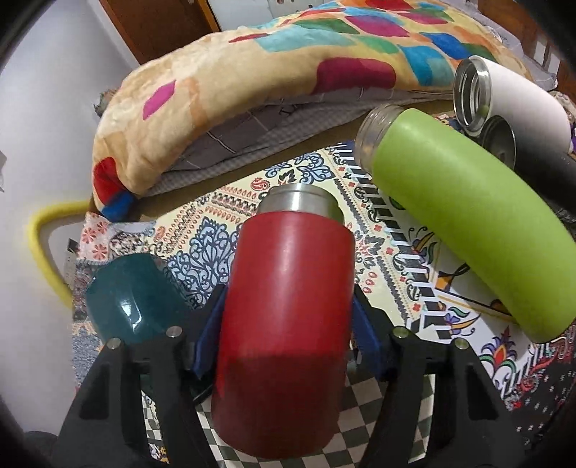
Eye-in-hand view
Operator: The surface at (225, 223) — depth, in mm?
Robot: 175 millimeters.
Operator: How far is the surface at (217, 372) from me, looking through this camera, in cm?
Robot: 7.8 centimeters.
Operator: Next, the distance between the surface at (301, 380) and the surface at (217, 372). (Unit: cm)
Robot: 3.7 centimeters.
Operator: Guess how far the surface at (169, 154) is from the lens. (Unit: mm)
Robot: 330 millimeters.
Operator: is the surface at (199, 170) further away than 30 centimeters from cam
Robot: Yes.
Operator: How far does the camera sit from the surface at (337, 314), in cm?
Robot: 8.6 centimeters.
